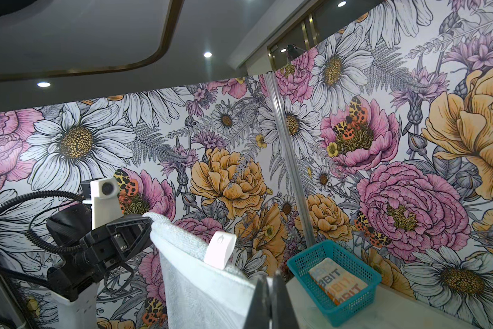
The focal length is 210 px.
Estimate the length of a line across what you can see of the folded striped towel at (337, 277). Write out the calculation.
True span ≈ 13.6 cm
Edge pixels: (324, 291), (346, 270)
Apparent span = √((346 - 324)² + (291 - 270)²) = 30 px
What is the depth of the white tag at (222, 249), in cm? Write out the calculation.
True span ≈ 2.4 cm
Edge pixels: (208, 244), (231, 253)
Apparent span = √((231 - 208)² + (253 - 244)²) = 25 px
Depth = focal length × true span / apparent span = 210 × 2.4 / 25 = 20.2 cm
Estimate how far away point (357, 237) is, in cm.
91.0
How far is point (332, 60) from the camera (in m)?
0.748
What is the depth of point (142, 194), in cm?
71.2
